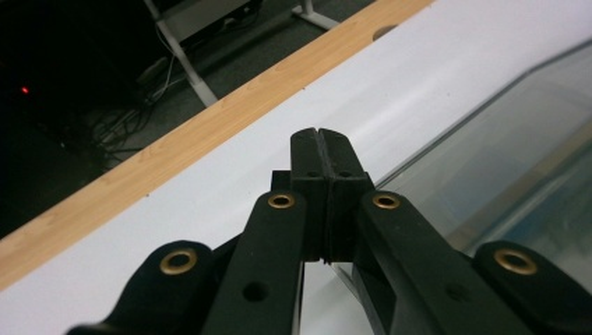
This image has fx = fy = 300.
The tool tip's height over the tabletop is 12.6 cm.
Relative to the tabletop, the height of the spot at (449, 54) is 0.0 cm.
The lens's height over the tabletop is 21.6 cm.
